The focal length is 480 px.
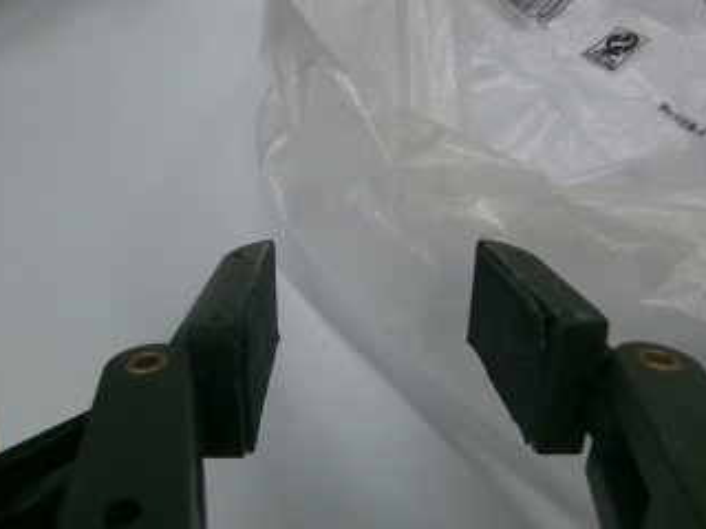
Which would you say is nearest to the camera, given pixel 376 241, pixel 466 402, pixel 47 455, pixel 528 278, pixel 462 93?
pixel 47 455

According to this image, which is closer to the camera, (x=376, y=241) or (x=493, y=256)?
(x=493, y=256)

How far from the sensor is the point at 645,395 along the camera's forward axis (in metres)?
0.06

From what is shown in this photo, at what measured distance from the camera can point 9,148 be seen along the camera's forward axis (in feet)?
0.86

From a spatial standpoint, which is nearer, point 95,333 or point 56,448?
point 56,448

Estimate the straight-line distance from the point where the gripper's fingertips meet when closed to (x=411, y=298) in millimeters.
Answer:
53

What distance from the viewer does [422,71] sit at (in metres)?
0.20

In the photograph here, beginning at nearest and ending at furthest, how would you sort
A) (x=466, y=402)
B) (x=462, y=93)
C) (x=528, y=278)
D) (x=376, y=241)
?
(x=528, y=278) → (x=466, y=402) → (x=376, y=241) → (x=462, y=93)

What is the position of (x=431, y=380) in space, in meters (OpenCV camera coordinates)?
(0.024, 0.036, 0.151)

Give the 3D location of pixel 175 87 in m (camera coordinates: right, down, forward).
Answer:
(-0.093, -0.093, 0.248)

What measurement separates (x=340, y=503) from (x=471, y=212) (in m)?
0.10

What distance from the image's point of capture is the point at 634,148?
0.17 m

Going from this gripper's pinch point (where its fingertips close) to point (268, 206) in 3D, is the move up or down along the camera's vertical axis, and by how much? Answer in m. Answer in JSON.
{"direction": "up", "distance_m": 0.030}

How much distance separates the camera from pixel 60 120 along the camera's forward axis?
261mm

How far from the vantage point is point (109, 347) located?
184 millimetres

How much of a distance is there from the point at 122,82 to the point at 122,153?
55 mm

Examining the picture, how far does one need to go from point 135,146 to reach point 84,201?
0.04 meters

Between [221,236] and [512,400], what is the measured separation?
140 millimetres

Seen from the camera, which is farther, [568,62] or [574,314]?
[568,62]

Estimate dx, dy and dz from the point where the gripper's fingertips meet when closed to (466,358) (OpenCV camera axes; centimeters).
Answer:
(2.8, 2.3, 3.9)

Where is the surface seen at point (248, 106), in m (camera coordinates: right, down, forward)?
(-0.050, -0.075, 0.227)

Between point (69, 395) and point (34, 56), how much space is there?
23.9 cm

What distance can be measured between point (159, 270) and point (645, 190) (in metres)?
0.18

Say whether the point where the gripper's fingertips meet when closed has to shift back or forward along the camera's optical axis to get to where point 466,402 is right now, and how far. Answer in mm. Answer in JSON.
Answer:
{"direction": "forward", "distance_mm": 33}

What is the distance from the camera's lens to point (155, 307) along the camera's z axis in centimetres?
18.7

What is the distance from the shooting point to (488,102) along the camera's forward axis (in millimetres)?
192

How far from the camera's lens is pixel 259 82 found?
0.23 m
